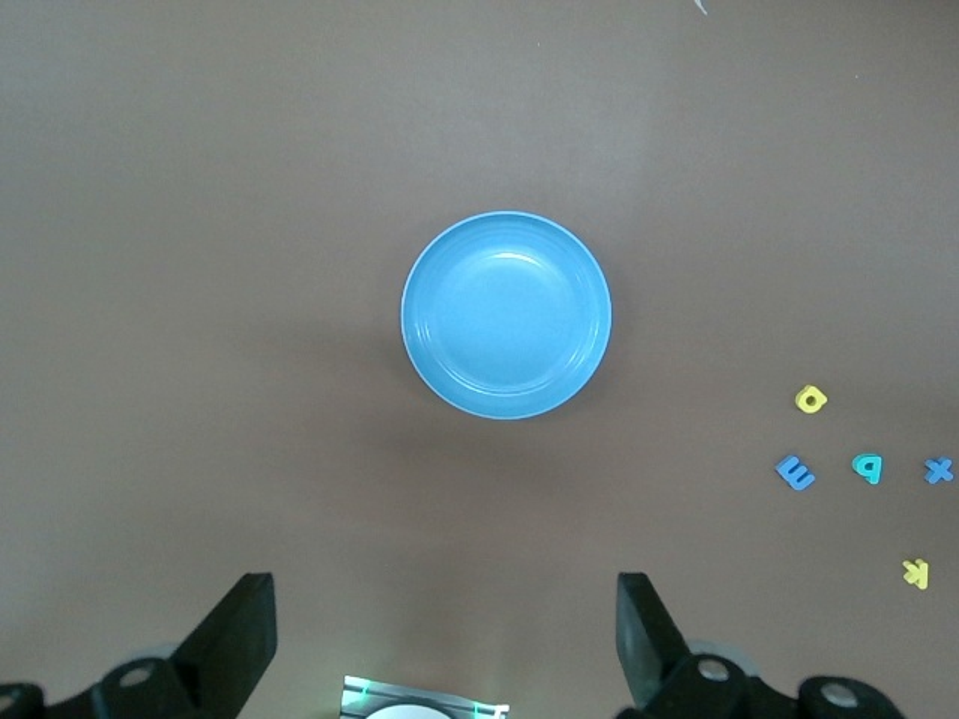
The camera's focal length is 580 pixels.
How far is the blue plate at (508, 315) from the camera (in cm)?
54.2
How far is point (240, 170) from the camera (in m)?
0.540
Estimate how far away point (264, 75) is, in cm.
52.1
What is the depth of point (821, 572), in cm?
62.9
